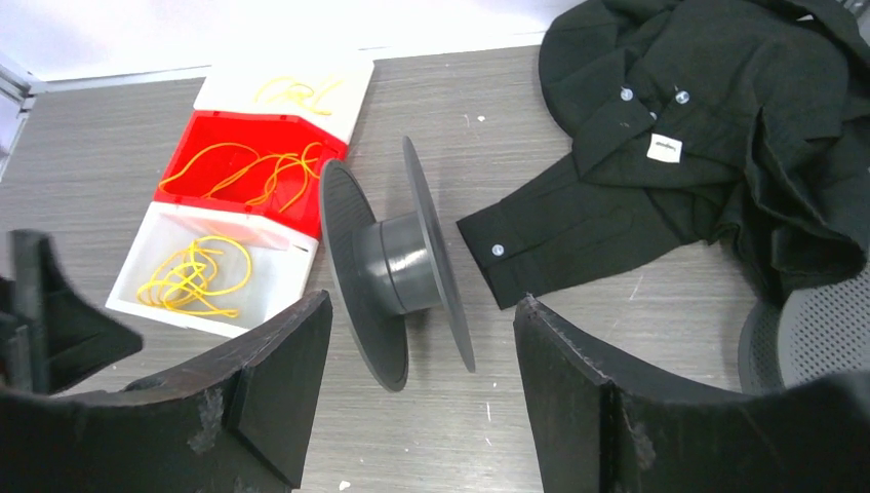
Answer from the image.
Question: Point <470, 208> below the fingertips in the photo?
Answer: No.

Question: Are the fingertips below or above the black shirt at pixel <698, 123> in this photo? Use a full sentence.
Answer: In the photo, the fingertips are below the black shirt at pixel <698, 123>.

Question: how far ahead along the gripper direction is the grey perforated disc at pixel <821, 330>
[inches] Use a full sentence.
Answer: The forward distance from the fingertips along the tool axis to the grey perforated disc at pixel <821, 330> is 3.3 in.

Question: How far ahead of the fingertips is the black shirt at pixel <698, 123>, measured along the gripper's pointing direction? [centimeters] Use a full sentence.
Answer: The gripper's remaining advance to be level with the black shirt at pixel <698, 123> is 30.0 cm.

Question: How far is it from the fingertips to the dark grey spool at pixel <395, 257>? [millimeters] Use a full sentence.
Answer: Measured at the fingertips, my distance to the dark grey spool at pixel <395, 257> is 188 mm.

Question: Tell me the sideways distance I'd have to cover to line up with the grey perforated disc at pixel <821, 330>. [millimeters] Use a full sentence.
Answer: Measured sideways from the fingers, the position of the grey perforated disc at pixel <821, 330> is 299 mm to the right.

